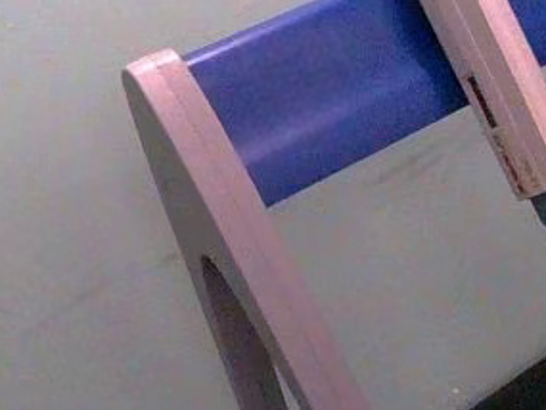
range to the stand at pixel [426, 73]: 22.1 cm.
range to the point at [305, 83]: 21.0 cm.
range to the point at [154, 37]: 37.0 cm.
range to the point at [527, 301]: 47.9 cm.
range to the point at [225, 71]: 20.1 cm.
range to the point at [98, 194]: 37.4 cm.
